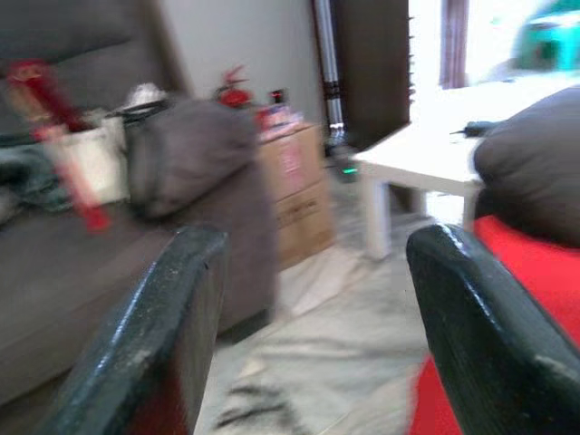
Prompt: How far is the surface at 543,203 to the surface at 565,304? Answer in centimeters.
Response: 12.0cm

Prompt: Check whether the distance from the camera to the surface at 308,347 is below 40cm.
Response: no

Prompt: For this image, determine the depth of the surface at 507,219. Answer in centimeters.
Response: 46.3cm

